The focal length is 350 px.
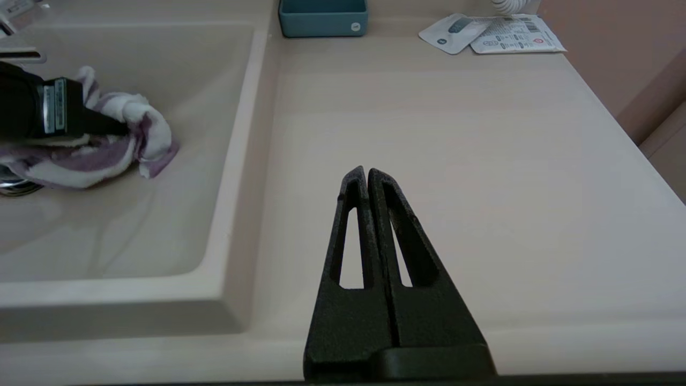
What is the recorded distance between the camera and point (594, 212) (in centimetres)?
30.1

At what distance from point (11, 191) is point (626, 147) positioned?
2.192 ft

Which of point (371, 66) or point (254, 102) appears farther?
point (371, 66)

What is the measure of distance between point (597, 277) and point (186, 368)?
0.31 metres

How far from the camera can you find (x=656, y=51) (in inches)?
23.33

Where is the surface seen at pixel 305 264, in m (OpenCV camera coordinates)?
(-0.031, 0.055, 0.273)

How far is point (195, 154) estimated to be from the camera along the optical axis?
1.271 feet

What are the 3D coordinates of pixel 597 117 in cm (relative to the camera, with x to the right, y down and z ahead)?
(28.0, -8.6, 37.5)

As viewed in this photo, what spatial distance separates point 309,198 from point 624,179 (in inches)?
11.78

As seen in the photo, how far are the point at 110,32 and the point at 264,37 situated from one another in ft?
0.60

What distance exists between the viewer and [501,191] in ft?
1.04

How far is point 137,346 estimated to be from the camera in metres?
0.24

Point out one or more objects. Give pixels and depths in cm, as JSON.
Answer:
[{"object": "counter", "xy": [455, 160], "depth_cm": 33.9}, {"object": "sink basin", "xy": [161, 225], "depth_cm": 33.9}, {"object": "chrome drain", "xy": [14, 187], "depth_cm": 38.2}]

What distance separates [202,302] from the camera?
0.20 metres

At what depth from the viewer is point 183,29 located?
1.287ft

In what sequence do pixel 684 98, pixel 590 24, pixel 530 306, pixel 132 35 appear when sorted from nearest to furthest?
pixel 530 306 → pixel 132 35 → pixel 590 24 → pixel 684 98

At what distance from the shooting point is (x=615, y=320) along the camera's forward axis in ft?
0.80

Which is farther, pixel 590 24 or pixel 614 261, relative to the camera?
pixel 590 24
